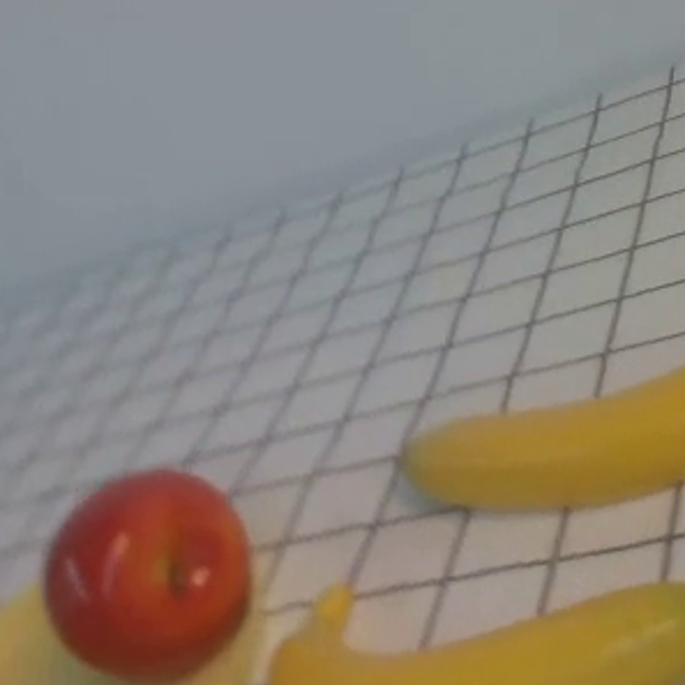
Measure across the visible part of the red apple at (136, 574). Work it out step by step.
Actual size ≈ 7.9 cm
Edge pixels: (44, 574), (250, 574)
Size in pixels = 250 - 44 = 206 px
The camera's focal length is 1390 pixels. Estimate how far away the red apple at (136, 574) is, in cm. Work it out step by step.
Distance = focal length · actual size / size in pixels = 1390 · 7.9 / 206 = 53.3 cm
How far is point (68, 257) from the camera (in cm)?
102.8
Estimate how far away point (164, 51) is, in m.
0.920
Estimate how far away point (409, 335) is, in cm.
74.3
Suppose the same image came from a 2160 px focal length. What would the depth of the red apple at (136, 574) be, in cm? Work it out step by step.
Distance = focal length · actual size / size in pixels = 2160 · 7.9 / 206 = 82.8 cm
